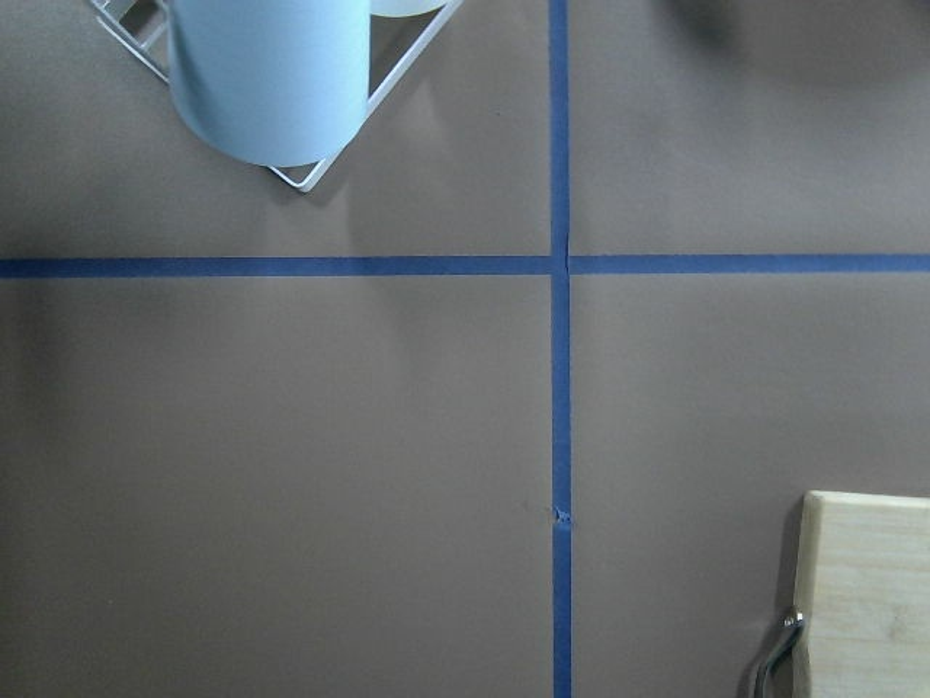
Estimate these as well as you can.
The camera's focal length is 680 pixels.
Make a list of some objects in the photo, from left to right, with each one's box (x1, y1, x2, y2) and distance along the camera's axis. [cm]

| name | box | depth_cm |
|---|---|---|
| light blue cup | [169, 0, 371, 166] | 22.6 |
| wooden board | [793, 492, 930, 698] | 35.1 |

